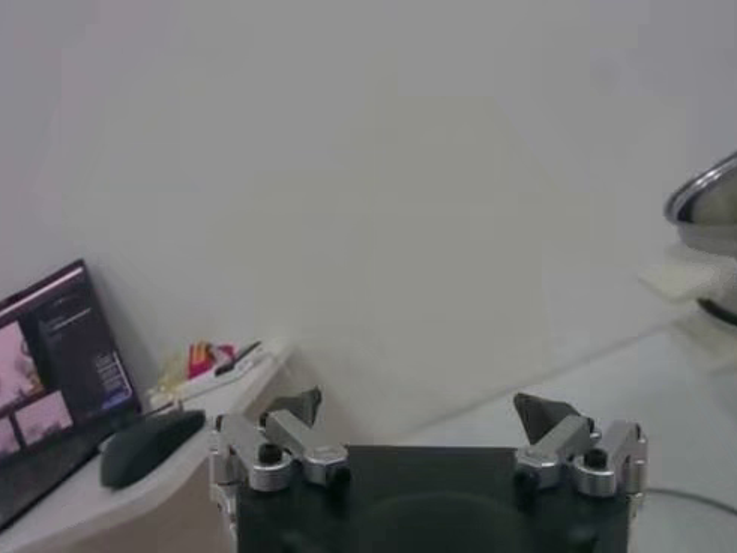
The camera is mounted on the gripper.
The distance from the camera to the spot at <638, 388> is 55 cm.
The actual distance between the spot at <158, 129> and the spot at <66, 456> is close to 46 cm.
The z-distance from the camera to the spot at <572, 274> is 64 cm.
